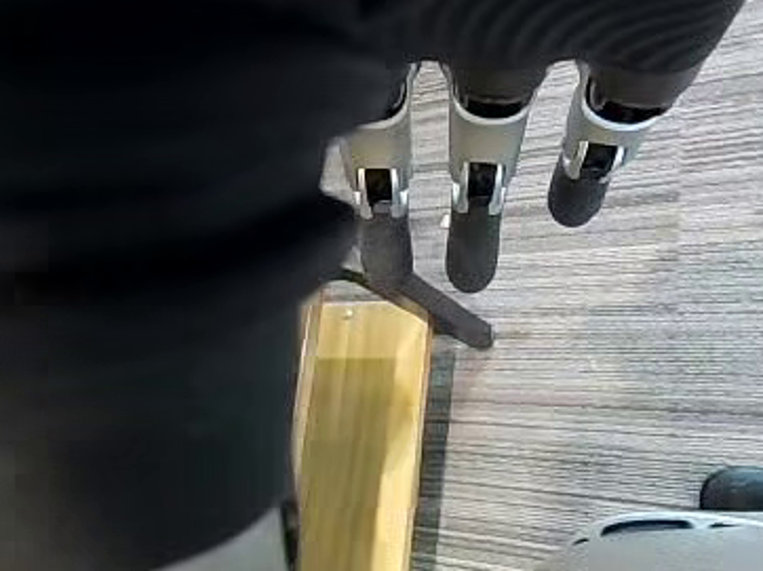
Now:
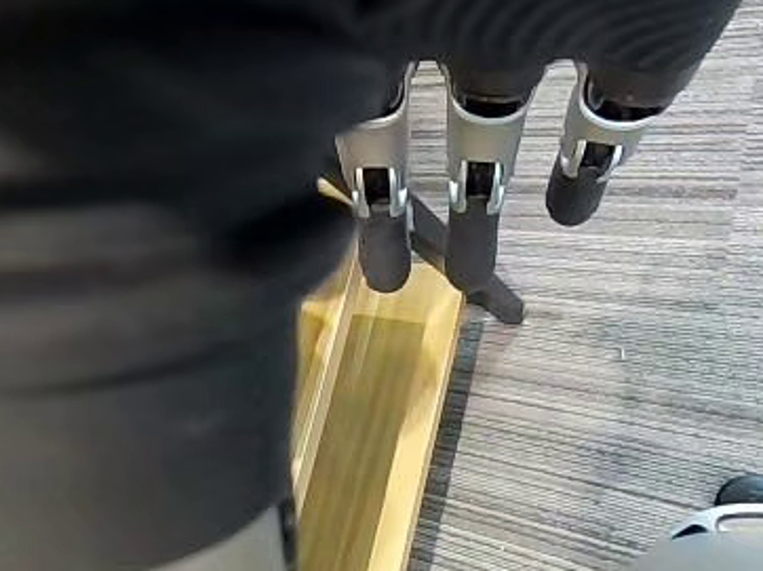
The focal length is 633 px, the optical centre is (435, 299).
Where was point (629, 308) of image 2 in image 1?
[593, 319]
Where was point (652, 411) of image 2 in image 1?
[628, 417]
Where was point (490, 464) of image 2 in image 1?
[477, 489]
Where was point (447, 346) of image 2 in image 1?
[420, 378]
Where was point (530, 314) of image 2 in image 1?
[498, 337]
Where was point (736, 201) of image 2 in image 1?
[680, 203]
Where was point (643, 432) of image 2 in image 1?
[622, 439]
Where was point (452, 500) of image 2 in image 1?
[444, 530]
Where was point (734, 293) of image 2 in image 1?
[691, 292]
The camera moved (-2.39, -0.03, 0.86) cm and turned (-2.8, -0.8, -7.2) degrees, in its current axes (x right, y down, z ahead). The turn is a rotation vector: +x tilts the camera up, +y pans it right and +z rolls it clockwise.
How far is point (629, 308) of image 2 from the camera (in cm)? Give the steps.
Same point in image 1: (593, 319)
Lens distortion: small
Corrected for the turn = (593, 319) rotated by (2.8, 0.8, 7.2) degrees = (600, 308)
Parallax in x = 600 - 629 = -29 px
Pixels from centre = 600 - 435 = 165 px
Depth = (focal length * move right - pixels from centre * move ahead) / parallax = (633 * (-2.39) - 165 * 0.86) / (-29) = (-1512.87 - 141.9) / (-29) = -1654.77 / (-29) = 57.1 cm
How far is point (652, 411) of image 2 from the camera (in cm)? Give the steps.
Same point in image 1: (628, 417)
Lens distortion: small
Corrected for the turn = (628, 417) rotated by (2.8, 0.8, 7.2) degrees = (622, 409)
Parallax in x = 622 - 652 = -30 px
Pixels from centre = 622 - 435 = 187 px
Depth = (focal length * move right - pixels from centre * move ahead) / parallax = (633 * (-2.39) - 187 * 0.86) / (-30) = (-1512.87 - 160.82) / (-30) = -1673.69 / (-30) = 55.8 cm
